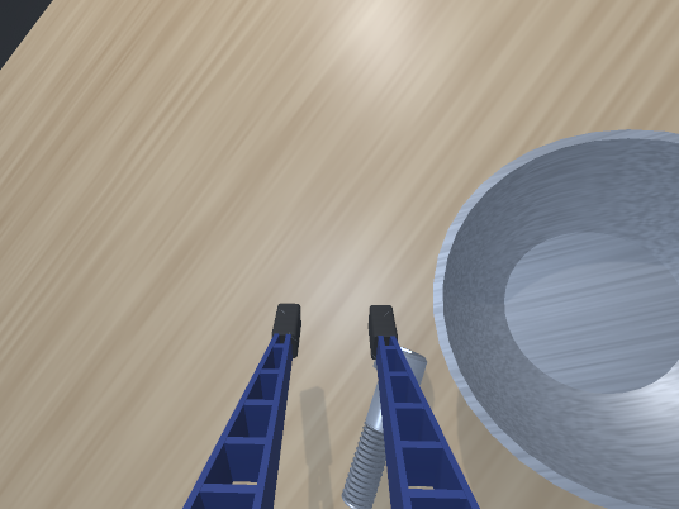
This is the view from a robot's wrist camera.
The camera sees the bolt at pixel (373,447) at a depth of 135 millimeters.
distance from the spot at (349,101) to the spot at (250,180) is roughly 63 millimeters
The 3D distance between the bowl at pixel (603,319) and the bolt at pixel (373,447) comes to 93 millimeters.
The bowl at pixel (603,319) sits 134 millimeters from the camera.
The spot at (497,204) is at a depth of 131 millimeters.
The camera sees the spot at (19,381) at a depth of 199 millimeters.
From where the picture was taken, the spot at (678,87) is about 145 millimeters away.
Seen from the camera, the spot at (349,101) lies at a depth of 180 millimeters.
